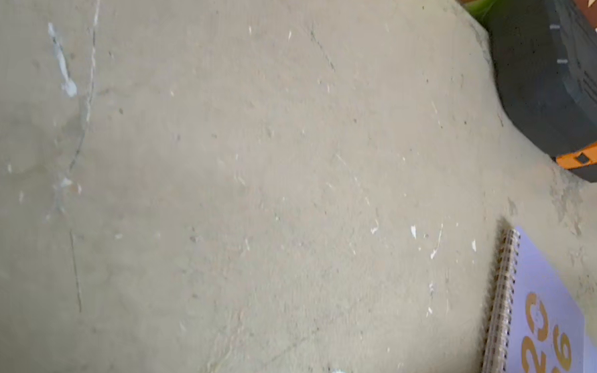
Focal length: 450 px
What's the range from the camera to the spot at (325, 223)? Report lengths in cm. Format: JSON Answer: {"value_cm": 23.4}
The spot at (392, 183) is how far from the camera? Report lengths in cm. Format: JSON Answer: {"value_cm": 27.8}
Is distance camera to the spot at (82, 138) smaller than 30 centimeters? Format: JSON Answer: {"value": true}
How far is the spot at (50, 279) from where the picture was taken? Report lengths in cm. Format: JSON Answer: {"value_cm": 15.6}
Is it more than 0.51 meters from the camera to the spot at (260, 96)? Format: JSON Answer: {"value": false}
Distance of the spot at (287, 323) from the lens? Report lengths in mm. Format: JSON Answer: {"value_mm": 202}
